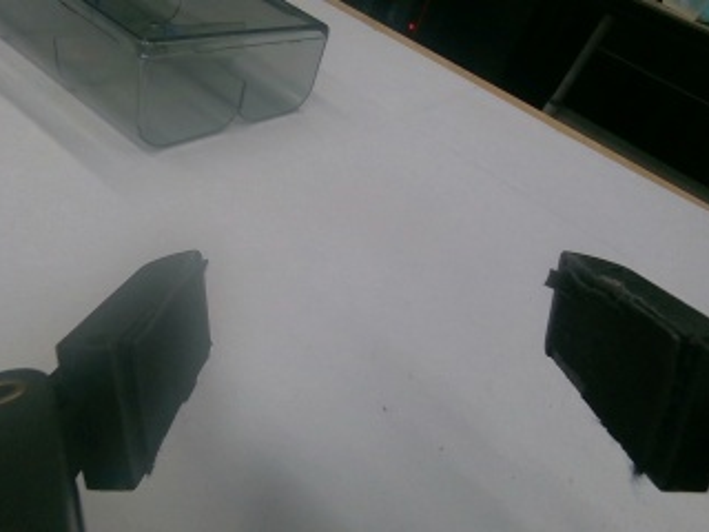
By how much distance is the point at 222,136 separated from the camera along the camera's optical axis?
0.242 m

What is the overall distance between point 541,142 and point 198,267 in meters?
0.355

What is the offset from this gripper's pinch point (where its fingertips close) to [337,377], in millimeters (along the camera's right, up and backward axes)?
(-11, -30, -44)

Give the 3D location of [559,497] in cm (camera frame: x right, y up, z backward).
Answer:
(6.3, -7.1, -14.9)

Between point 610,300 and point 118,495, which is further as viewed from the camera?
point 118,495

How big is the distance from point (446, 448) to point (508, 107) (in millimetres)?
352

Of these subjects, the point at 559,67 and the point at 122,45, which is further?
the point at 559,67

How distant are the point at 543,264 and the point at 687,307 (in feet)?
0.577

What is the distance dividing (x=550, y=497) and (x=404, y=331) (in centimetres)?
7.0

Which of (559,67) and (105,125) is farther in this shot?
(559,67)

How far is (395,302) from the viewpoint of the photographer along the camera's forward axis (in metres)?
0.192

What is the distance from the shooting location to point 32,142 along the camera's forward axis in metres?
0.193

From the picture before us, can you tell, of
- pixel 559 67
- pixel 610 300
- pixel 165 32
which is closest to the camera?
pixel 610 300

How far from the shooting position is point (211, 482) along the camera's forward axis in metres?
0.120

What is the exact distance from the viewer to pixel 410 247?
0.222m

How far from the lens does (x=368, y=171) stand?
0.262 m

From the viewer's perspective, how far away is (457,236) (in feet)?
0.794

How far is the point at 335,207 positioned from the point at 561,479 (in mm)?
142

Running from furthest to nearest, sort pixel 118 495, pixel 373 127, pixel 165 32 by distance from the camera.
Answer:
pixel 373 127 → pixel 165 32 → pixel 118 495

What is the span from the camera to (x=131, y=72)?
18.8 cm

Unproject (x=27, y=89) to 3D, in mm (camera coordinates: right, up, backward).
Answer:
(-153, 83, -219)

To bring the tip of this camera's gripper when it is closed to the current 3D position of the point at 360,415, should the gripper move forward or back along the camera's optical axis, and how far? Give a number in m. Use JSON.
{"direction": "forward", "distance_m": 0.036}

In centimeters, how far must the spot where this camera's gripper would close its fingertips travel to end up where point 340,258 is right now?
8.9

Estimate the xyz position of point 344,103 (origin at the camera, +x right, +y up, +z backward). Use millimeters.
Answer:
(-7, 108, -320)

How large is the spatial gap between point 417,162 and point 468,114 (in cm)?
12.0

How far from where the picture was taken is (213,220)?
7.61 inches

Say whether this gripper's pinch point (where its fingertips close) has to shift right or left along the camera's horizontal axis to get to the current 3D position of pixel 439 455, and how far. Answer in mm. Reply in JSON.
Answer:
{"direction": "right", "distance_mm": 20}
